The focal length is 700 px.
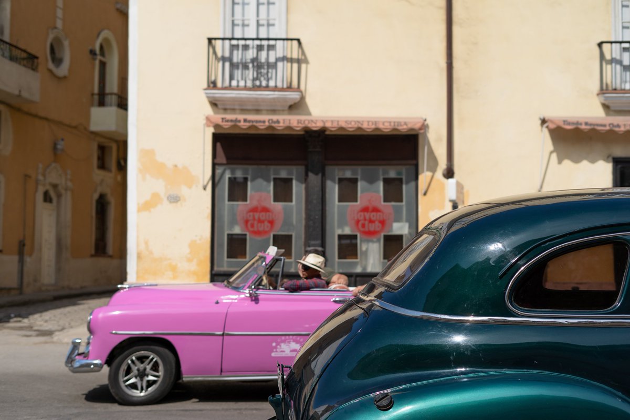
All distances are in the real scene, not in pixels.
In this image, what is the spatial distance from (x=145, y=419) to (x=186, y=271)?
7.20 m

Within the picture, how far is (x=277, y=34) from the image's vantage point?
13305 mm

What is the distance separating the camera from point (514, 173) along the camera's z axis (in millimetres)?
13250

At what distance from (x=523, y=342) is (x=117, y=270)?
969 inches

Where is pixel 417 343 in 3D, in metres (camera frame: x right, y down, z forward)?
(0.38, 0.49, 2.60)

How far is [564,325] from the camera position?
2.57 metres

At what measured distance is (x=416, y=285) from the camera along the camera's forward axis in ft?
9.02

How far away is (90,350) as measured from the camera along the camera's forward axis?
648 centimetres

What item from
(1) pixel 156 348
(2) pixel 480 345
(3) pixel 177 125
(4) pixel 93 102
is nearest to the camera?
(2) pixel 480 345

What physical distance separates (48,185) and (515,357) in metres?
21.2

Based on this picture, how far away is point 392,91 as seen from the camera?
13227 millimetres

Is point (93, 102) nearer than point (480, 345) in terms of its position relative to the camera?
No

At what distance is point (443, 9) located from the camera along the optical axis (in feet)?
43.7

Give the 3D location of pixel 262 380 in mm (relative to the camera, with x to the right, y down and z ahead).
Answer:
(-495, 1597, 6574)

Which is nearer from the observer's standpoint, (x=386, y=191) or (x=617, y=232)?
(x=617, y=232)

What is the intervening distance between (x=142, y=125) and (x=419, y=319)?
445 inches

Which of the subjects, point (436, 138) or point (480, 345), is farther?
point (436, 138)

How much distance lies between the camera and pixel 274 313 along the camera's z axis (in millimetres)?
6609

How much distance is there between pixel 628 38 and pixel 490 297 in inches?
492

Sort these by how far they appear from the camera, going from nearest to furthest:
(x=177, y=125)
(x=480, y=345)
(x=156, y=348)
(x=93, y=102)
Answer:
(x=480, y=345)
(x=156, y=348)
(x=177, y=125)
(x=93, y=102)

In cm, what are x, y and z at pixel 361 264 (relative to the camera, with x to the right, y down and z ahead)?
(89, 103, 1321)

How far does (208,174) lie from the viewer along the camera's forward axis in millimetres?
13164

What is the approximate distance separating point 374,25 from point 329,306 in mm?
8014
